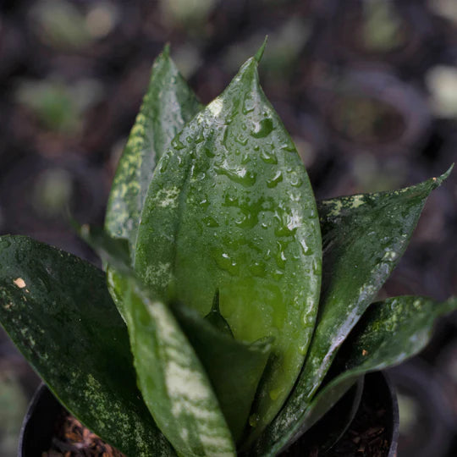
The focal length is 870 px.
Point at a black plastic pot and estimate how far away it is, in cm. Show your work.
Pixel: (52, 413)
Endpoints: (21, 430), (397, 410)
Span in the image = √((397 − 21)² + (430 − 410)²) = 377 px
Real span ≈ 11.5 cm
Depth = focal length × real span / span in the image = 870 × 11.5 / 377 = 26.5 cm
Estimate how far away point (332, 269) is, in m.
0.24
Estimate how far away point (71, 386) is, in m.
0.22
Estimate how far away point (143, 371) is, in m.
0.21
